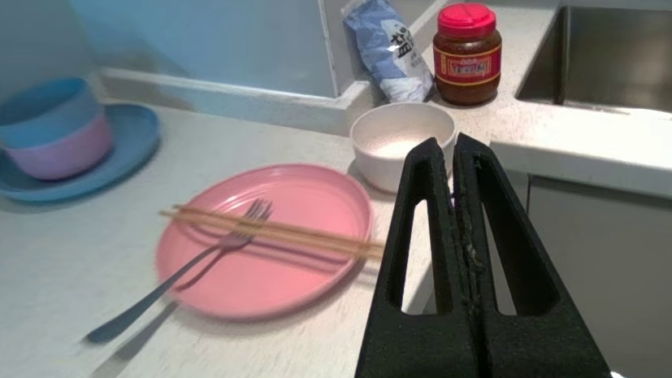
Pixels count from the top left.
Q: distance between the surface at (219, 206) and the surface at (370, 34)?
(a) 26.9 centimeters
(b) 16.3 centimeters
Answer: a
Q: distance between the surface at (288, 0) and the surface at (577, 162)?
(a) 37.4 centimeters
(b) 18.2 centimeters
Answer: a
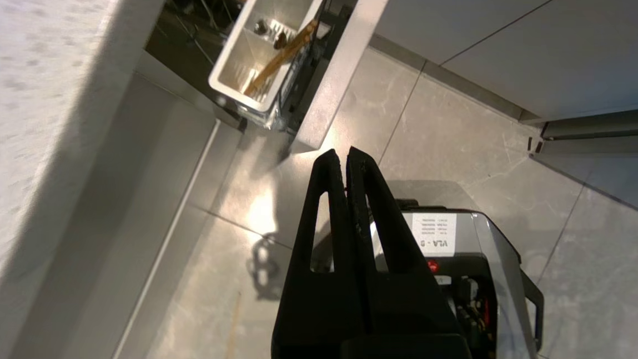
Q: distance between the surface at (613, 338) and the surface at (159, 327)?
(a) 140.5 centimeters
(b) 269.0 centimeters
Answer: a
Q: distance between the surface at (529, 292) and the surface at (502, 51)?
(a) 81.6 centimeters
(b) 56.9 centimeters
(c) 39.6 centimeters
(d) 27.6 centimeters
Answer: b
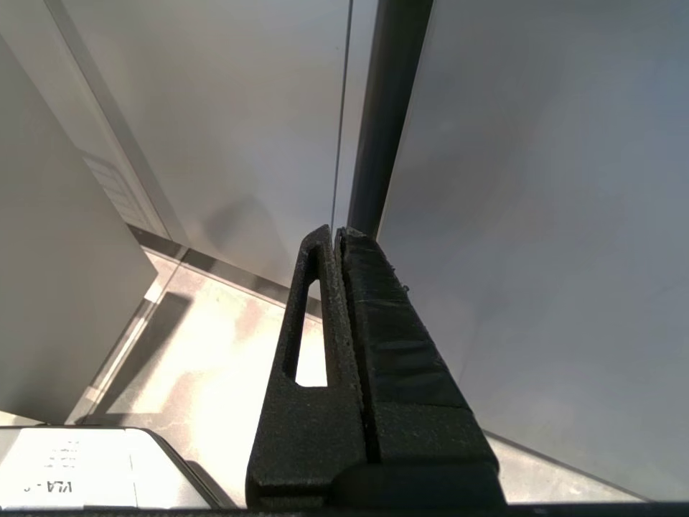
Q: distance between the surface at (188, 42) and the surface at (97, 383)?
(a) 112.4 centimeters
(b) 64.7 centimeters
Answer: b
Q: distance between the surface at (424, 166) and the surface at (505, 282)?
(a) 6.7 centimeters
(b) 12.7 centimeters
(c) 3.5 centimeters
(d) 1.9 centimeters
Answer: b
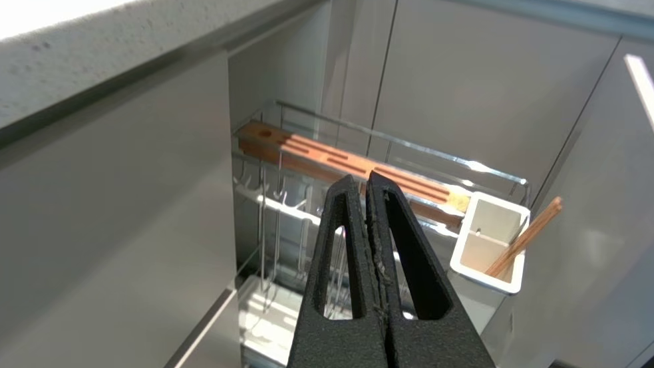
Q: distance between the surface at (138, 273) and the surface at (86, 350)?
(a) 27.6 centimeters
(b) 3.9 centimeters
(c) 7.5 centimeters
(d) 14.4 centimeters
Answer: c
Q: distance between the surface at (350, 41) and the surface at (307, 173)?
(a) 12.3 centimeters
(b) 23.6 centimeters
Answer: b
